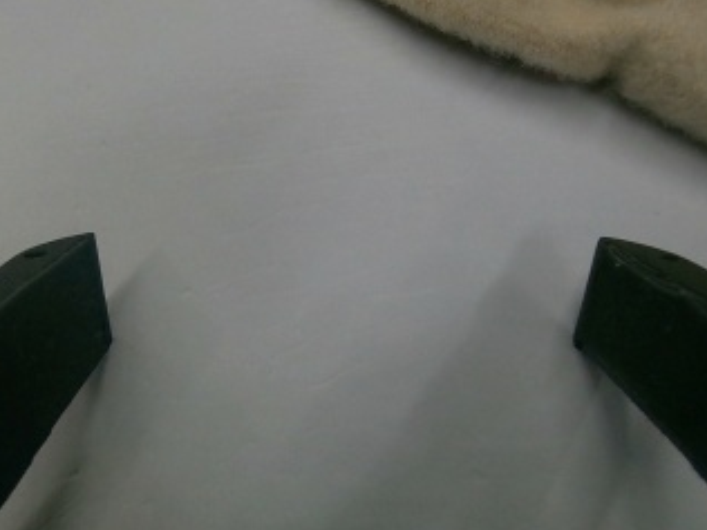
Prompt: how far apart pixel (341, 68) and pixel (423, 242)
Answer in centimetres. A rough figure will do. Reply in plain English.
Response: Best guess: 5cm.

Prompt: how far apart pixel (423, 466) and pixel (549, 128)
Answer in centimetres. A rough figure will do. Reply in plain English.
Response: Best guess: 9cm.

Prompt: how far apart pixel (551, 278) and pixel (652, 464)
Answer in centimetres. A rough figure will do. Reply in plain English.
Response: Best guess: 4cm.

Prompt: From the camera's point of view, is pixel (549, 128) or pixel (423, 466) farther away? Reply in plain English.
Response: Pixel (549, 128) is the more distant one.

Prompt: Estimate how far from the lens pixel (652, 464) is. Answer in centimetres. A rough figure will do. Reply in plain English.
Response: It's about 9cm away.

Prompt: Checking: how far is pixel (423, 242) from my camera right now (centimetres)? A rough figure will do. Reply in plain English.
Response: Roughly 11cm from the viewpoint.

Prompt: Say the depth of pixel (551, 278). Answer in centimetres. A rough figure will do. Reply in plain English.
Response: Depth: 11cm.

Prompt: i need the depth for pixel (68, 334)
Answer in centimetres. A rough figure will do. Reply in plain English.
Response: 7cm from the camera.

